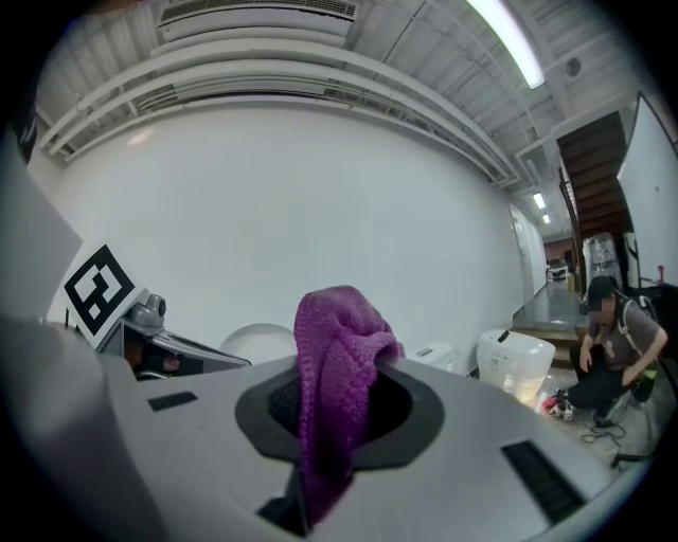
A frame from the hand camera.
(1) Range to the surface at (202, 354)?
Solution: 11.0 centimetres
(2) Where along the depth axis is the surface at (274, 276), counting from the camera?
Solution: 81.5 centimetres
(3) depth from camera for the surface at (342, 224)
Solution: 97.8 centimetres
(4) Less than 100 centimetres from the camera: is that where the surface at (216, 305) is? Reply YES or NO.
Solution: YES
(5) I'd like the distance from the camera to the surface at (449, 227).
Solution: 133.6 centimetres
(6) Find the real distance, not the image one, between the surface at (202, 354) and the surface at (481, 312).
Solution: 210.4 centimetres
